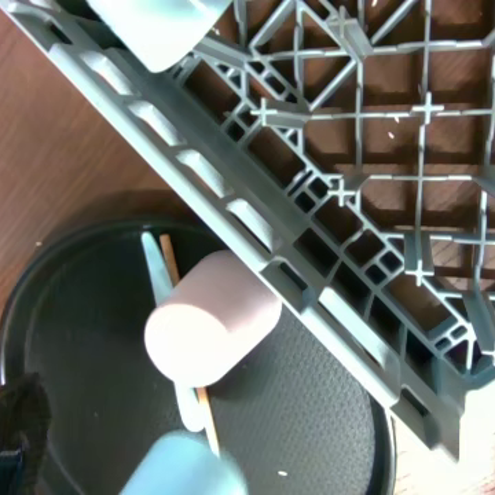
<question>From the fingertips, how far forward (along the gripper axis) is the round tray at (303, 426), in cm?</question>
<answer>around 19.3 centimetres</answer>
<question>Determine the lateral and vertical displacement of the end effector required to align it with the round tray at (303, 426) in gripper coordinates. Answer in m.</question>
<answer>right 0.020 metres; down 0.209 metres</answer>
